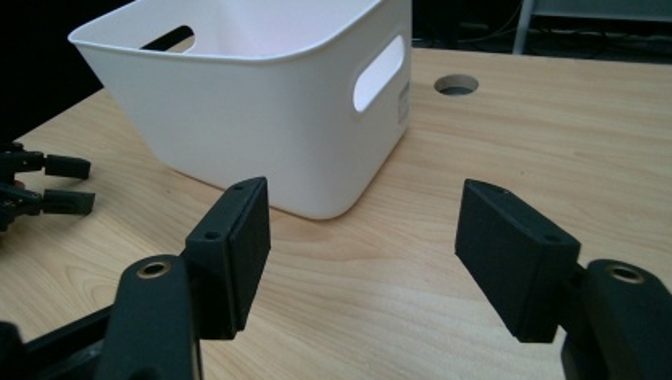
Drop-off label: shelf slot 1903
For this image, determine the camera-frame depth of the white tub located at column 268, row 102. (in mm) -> ~203 mm
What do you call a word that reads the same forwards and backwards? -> A palindrome
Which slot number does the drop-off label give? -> Slot 1903
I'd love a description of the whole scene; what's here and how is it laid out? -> A white plastic bin with cut-out handles stands on a light wood-grain table that has a round hole in its top. Two black gripper jaws reach in from the bottom of the view, and another dark gripper-like device pokes in at the left edge. The background is mostly dark, with some cables visible beyond the table at the upper right.
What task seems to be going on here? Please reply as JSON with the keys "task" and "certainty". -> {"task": "open gripper positioned near a bin, possibly about to handle it or put something in it", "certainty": "low"}
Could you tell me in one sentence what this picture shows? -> A robot gripper's open black jaws are held over a light wooden table, with a white plastic bin just beyond them.
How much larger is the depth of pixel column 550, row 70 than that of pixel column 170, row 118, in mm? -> ~120 mm
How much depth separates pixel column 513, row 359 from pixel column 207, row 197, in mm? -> ~145 mm
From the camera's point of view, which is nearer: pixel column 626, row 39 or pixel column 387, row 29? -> pixel column 387, row 29
